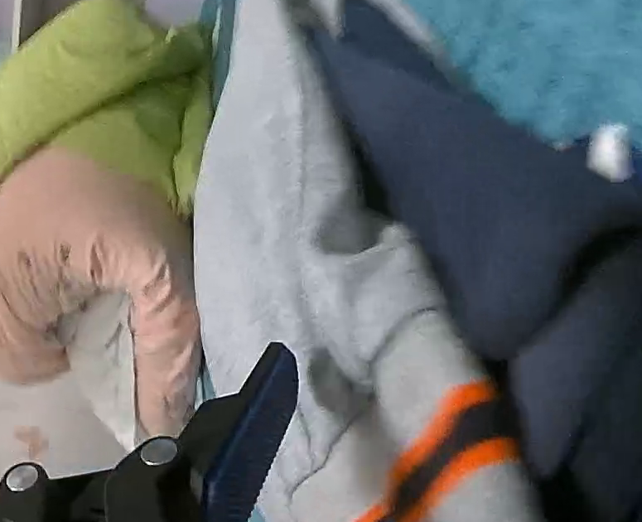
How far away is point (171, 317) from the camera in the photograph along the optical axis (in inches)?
23.86

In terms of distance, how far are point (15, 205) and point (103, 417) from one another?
1.236 feet

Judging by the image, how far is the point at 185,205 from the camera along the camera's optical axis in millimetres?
648

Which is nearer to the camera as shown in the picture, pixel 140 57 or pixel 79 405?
pixel 140 57

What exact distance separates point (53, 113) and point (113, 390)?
410mm

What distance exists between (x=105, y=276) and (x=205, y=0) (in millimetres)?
619

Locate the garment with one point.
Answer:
(305, 213)

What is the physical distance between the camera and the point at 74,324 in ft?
1.993

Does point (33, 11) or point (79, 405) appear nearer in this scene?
point (33, 11)

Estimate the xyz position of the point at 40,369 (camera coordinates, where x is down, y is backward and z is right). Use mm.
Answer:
(165, -682, -433)

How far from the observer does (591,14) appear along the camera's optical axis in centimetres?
13.8

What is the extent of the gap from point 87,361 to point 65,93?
0.382 meters

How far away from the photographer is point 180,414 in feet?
2.406

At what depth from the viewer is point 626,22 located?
126mm

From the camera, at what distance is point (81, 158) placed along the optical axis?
60.7cm

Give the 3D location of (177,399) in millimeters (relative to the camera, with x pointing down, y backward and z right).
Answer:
(199, -706, -214)

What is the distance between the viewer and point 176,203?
0.647 meters
